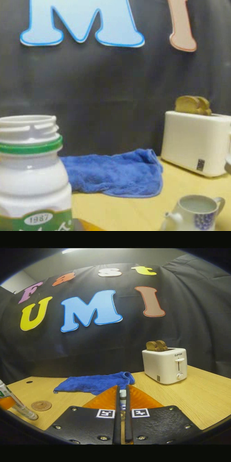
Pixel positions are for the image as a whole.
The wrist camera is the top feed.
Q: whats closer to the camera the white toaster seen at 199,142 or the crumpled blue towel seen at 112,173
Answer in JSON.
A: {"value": "crumpled blue towel"}
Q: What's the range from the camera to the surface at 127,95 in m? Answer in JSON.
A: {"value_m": 0.68}
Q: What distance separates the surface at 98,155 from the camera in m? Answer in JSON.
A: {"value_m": 0.60}
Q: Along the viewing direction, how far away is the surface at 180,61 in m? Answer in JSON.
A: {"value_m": 0.78}
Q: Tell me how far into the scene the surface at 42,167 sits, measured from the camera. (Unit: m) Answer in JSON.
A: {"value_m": 0.10}
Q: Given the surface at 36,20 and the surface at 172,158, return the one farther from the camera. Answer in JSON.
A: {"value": "surface at 172,158"}
